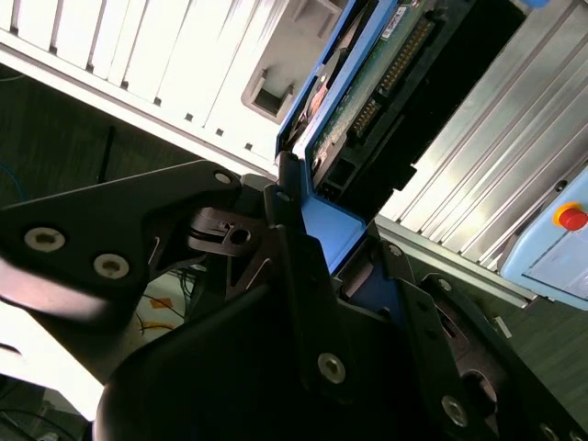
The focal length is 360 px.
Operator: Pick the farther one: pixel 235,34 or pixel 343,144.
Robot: Pixel 235,34.
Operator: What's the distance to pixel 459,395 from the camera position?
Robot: 0.076 metres.
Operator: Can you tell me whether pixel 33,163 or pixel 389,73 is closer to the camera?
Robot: Pixel 389,73.
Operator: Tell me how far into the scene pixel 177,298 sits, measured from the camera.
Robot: 1.470 metres.
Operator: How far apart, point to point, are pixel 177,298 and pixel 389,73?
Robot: 1.488 metres.
